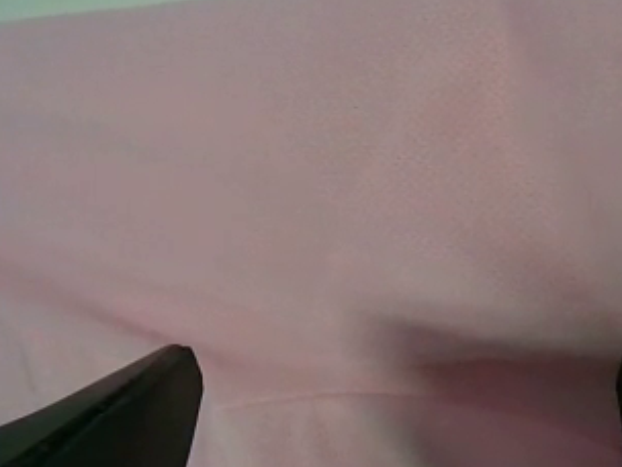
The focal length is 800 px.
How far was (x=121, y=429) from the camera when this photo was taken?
0.117 meters

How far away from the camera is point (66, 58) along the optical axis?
276 mm

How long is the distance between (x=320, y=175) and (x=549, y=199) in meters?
0.065

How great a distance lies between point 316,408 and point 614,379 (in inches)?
3.33

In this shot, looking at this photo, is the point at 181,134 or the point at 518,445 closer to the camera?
the point at 518,445

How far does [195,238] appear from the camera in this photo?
236mm

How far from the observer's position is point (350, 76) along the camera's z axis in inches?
7.09

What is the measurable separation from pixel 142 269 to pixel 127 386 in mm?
142

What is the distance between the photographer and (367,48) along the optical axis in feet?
0.575

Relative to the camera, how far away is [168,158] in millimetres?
240

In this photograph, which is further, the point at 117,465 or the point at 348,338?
the point at 348,338

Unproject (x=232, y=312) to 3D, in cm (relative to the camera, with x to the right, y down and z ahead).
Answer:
(-2.1, 2.2, 22.7)

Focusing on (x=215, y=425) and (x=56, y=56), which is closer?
(x=215, y=425)

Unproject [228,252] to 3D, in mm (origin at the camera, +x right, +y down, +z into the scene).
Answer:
(-22, 6, 225)

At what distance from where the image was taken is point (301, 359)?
0.207 metres

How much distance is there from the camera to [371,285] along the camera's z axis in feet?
0.588

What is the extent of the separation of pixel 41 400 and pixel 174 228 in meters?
0.141

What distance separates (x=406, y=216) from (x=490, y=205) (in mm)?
23

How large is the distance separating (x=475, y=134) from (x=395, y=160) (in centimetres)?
2.2

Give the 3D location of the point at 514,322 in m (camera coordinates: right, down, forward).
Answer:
(0.040, 0.017, 0.152)

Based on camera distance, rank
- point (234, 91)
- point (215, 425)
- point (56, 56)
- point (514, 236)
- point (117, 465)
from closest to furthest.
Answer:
point (117, 465), point (514, 236), point (234, 91), point (215, 425), point (56, 56)

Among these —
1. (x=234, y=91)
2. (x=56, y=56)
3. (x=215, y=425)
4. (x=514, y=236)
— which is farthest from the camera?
(x=56, y=56)

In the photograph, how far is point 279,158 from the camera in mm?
202
